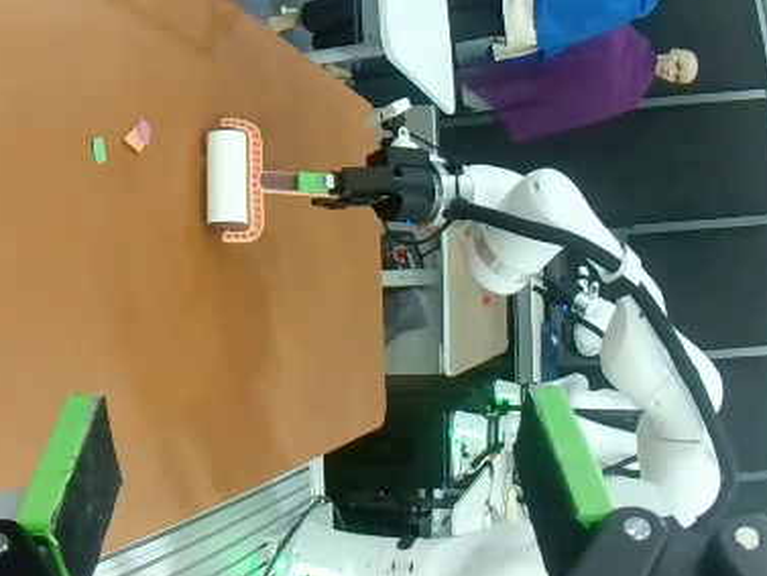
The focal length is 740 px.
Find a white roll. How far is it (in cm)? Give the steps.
Pixel: (224, 143)
Opposite edges: (227, 129), (227, 228)
Size in the image = 228 − 129 = 99 px
True size ≈ 10.6 cm
Distance from the camera = focal length × true size ÷ size in the image = 740 × 10.6 ÷ 99 = 79.2 cm
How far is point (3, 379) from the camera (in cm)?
49.2
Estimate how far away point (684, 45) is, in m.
3.646
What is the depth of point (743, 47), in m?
3.518
